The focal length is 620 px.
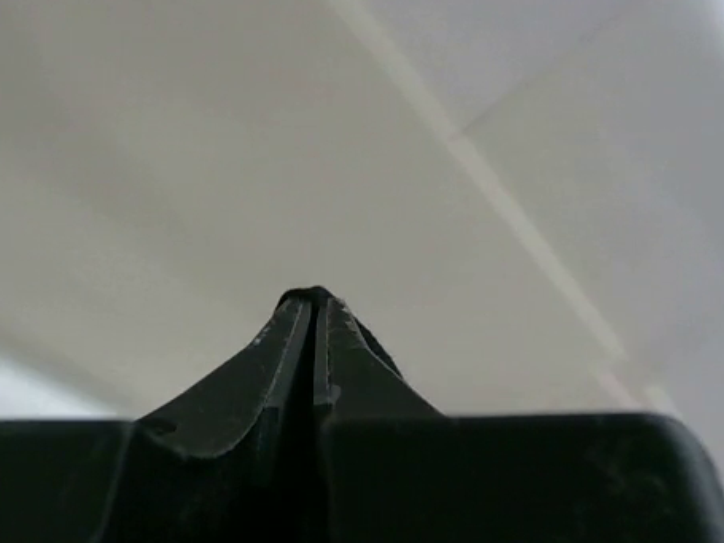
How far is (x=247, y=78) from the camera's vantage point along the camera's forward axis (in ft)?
1.825

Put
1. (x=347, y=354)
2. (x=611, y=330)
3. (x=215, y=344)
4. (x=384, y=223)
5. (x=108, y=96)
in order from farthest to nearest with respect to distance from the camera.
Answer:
(x=611, y=330) → (x=215, y=344) → (x=384, y=223) → (x=108, y=96) → (x=347, y=354)

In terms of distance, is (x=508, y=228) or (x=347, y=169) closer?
(x=347, y=169)

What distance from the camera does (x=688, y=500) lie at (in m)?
0.032

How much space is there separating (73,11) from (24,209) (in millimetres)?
210

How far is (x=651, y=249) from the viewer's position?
82.3 centimetres

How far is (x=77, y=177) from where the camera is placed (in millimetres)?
584

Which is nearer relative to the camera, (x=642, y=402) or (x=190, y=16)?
(x=190, y=16)

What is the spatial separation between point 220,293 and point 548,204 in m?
0.397

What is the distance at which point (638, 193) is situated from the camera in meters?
0.751

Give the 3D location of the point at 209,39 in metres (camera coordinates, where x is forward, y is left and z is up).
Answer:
(0.525, 0.133, 0.202)

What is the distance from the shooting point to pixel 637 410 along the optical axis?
1018mm

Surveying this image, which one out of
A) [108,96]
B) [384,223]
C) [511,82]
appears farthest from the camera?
[384,223]

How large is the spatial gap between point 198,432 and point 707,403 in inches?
48.83

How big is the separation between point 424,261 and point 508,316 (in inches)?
6.79

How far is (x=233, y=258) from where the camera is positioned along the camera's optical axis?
688mm

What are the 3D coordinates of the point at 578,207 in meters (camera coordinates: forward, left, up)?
(0.748, -0.258, 0.076)

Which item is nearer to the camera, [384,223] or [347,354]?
[347,354]

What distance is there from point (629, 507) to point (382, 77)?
23.09 inches

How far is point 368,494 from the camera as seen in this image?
32mm

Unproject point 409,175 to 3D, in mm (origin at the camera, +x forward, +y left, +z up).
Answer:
(667, -51, 103)

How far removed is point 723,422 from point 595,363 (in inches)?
15.63

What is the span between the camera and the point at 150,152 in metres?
0.582
